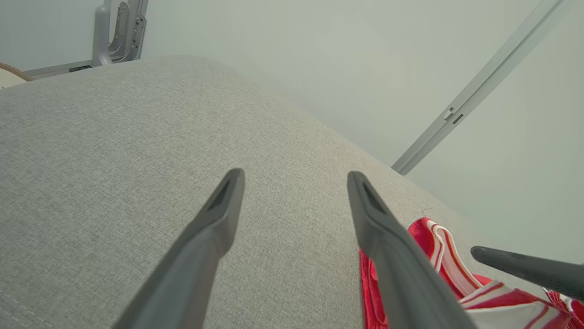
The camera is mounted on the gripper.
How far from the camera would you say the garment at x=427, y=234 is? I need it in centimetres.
26.8 cm
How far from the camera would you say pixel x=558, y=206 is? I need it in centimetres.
79.3 cm
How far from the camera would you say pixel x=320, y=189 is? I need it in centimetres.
32.4 cm
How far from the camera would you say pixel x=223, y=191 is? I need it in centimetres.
9.1 cm
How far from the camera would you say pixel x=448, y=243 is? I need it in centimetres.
26.5 cm
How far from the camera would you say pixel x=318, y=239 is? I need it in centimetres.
26.3 cm
